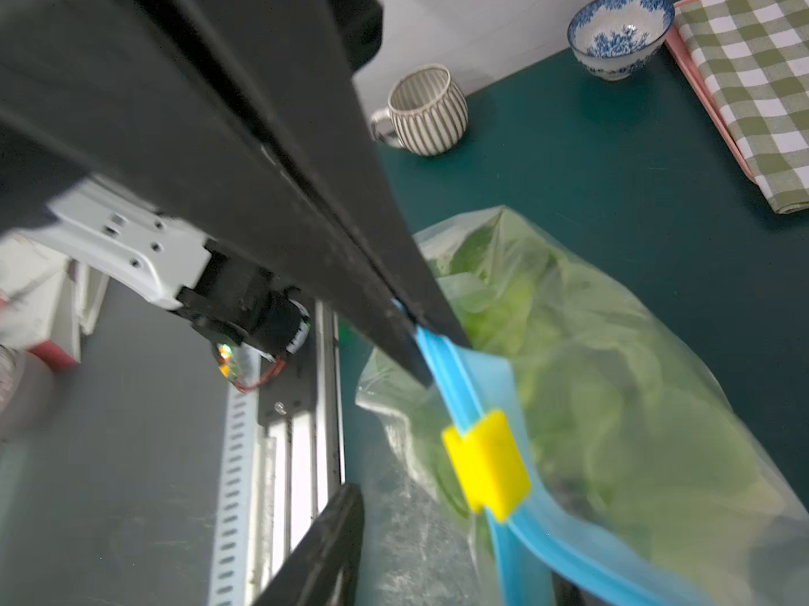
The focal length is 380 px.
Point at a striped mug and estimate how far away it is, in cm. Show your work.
Position in the image: (426, 108)
Edge pixels: (392, 89), (460, 139)
Apparent size = √((460 − 392)² + (139 − 89)²) = 84 px
Physical size ≈ 11.6 cm
Depth = focal length × physical size / apparent size = 380 × 11.6 / 84 = 52.5 cm
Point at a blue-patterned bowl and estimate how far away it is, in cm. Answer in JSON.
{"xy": [620, 33], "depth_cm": 50.4}
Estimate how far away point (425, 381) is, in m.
0.07
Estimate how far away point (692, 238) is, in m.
0.39
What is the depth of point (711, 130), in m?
0.44
